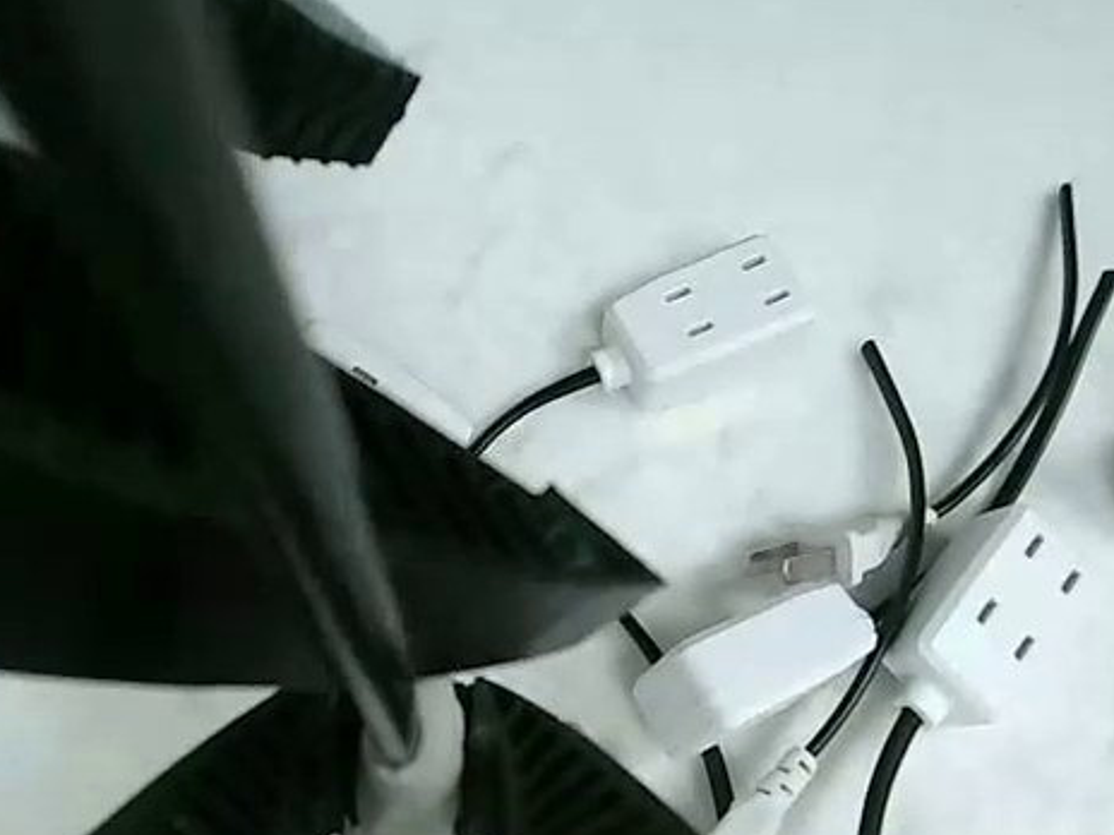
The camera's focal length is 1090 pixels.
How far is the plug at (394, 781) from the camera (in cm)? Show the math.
Actual size ~ 1.1 cm
Edge pixels: (358, 781), (459, 781)
Apparent size = 459 - 358 = 101 px
Depth = focal length * actual size / apparent size = 1090 * 1.1 / 101 = 11.9 cm
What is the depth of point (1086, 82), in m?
0.348
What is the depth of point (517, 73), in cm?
35.2
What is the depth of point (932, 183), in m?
0.330
